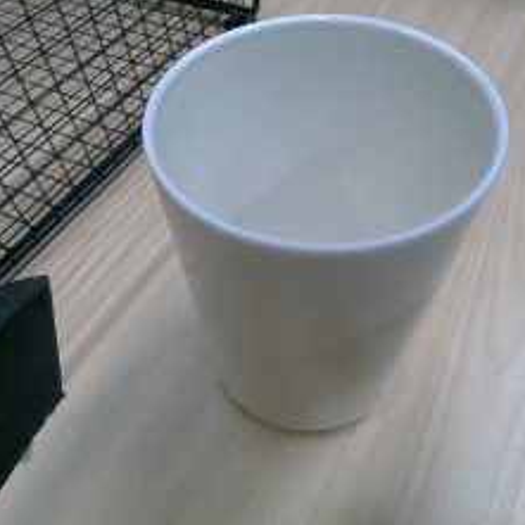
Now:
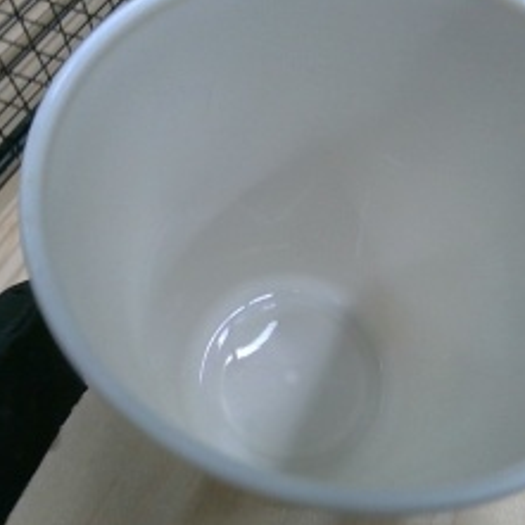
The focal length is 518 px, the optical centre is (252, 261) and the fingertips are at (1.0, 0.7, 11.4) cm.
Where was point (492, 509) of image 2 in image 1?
[467, 444]
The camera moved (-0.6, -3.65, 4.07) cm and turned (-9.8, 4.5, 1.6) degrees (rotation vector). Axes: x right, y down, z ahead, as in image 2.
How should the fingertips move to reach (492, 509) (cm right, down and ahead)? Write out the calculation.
Same point in image 1: (467, 444)
Lens distortion: small
Corrected for the turn = (467, 444) rotated by (9.8, -4.5, -1.6) degrees = (416, 340)
Parallax in y = 340 - 509 = -169 px
Pixels from centre = 340 - 261 = 79 px
Depth = (focal length × move down - pixels from centre × move ahead) / parallax = (518 × (-3.65) - 79 × 4.07) / (-169) = (-1890.7 - 321.53) / (-169) = -2212.23 / (-169) = 13.1 cm
Right of the camera = (x - centre x) × depth / focal length = (492 - 252) × 13.1 / 518 = 6.1 cm
Down from the camera = (y - centre y) × depth / focal length = (509 - 261) × 13.1 / 518 = 6.3 cm
From the fingertips = (right, down, depth) - fingertips = (6.1, 6.3, 13.1) - (1.0, 0.7, 11.4) = (5.1, 5.6, 1.7) cm
Between the fingers? no
